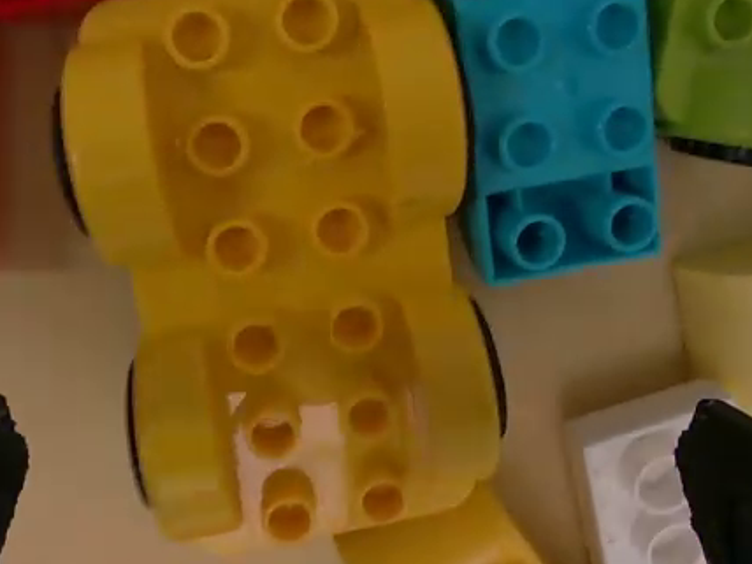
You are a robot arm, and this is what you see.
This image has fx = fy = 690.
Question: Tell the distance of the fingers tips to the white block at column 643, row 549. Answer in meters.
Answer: 0.085

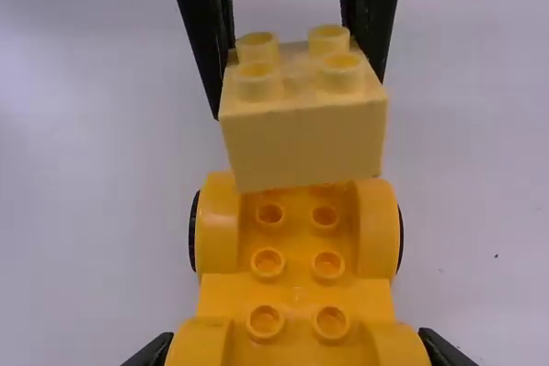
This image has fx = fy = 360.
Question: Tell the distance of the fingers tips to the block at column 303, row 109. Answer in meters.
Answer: 0.061

